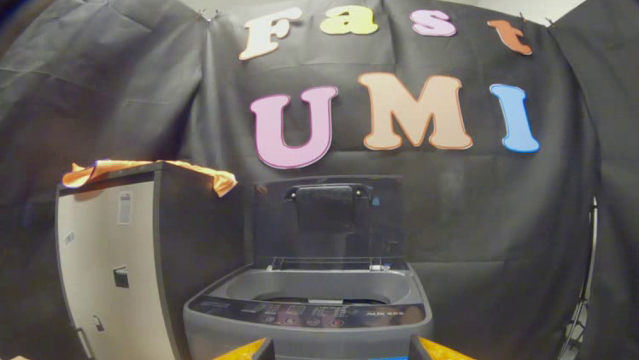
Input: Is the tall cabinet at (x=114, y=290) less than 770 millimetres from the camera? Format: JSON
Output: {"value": true}
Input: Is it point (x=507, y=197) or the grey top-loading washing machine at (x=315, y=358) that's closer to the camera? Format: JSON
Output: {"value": "grey top-loading washing machine at (x=315, y=358)"}
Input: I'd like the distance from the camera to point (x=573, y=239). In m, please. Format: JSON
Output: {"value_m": 0.631}
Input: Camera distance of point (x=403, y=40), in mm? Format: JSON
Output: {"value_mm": 865}
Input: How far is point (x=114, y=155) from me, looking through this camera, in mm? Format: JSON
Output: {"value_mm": 667}
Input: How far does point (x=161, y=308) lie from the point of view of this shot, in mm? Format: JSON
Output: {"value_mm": 335}
